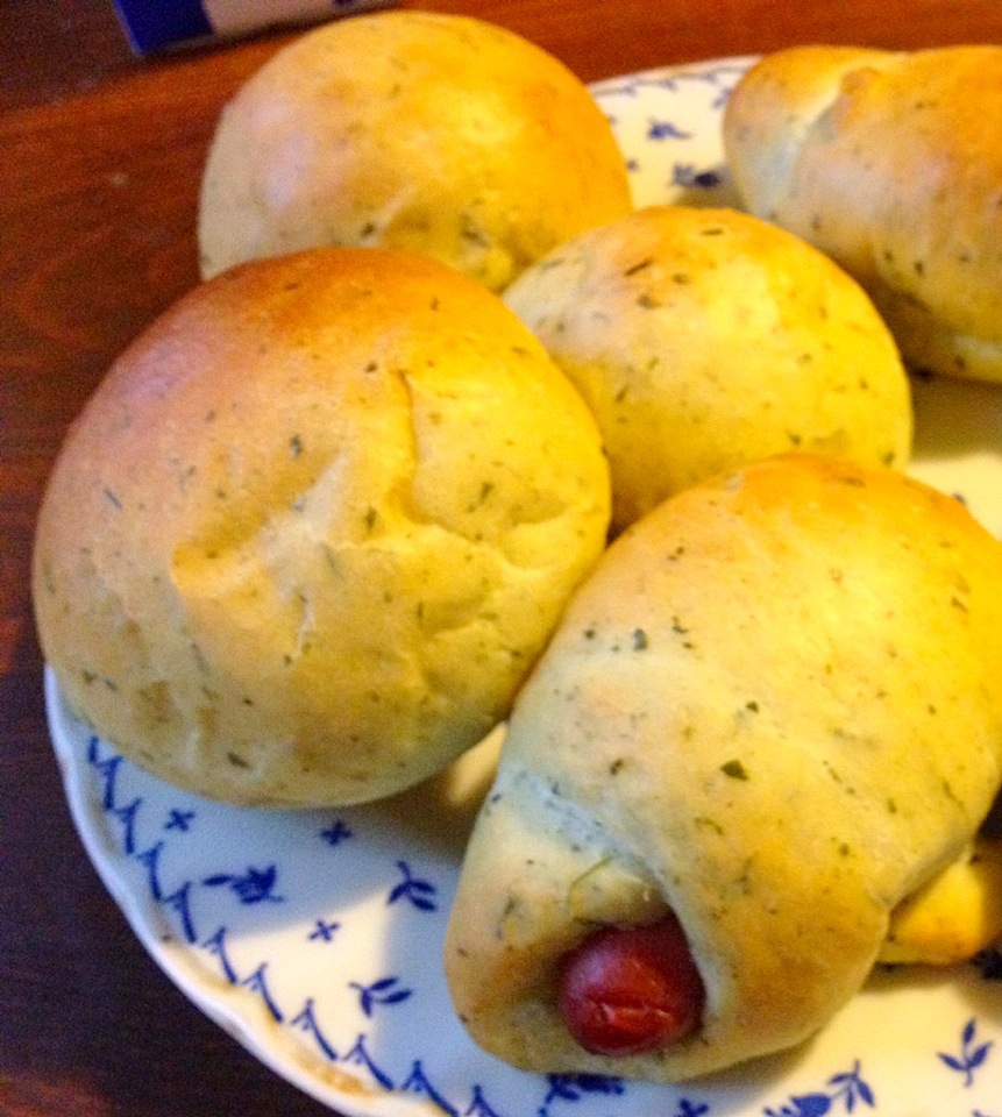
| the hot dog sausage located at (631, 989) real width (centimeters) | 1.9 |
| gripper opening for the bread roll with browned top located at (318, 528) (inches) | 3.0 |
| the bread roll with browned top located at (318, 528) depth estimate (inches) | 9.3 |
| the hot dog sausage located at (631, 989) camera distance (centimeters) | 22.3 |
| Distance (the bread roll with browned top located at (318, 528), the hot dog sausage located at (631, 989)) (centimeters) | 7.8 |
